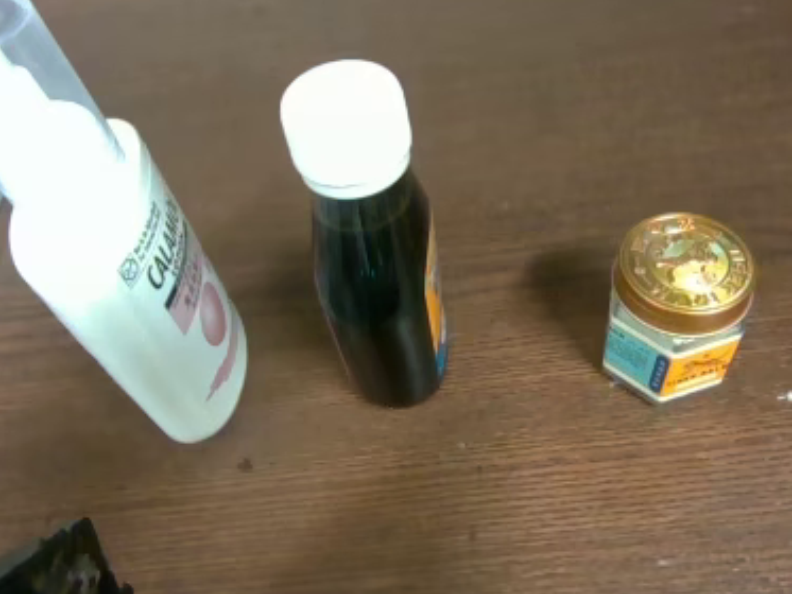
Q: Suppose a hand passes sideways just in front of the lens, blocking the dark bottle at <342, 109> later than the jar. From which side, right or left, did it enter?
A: right
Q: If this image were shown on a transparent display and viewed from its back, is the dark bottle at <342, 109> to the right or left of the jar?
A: right
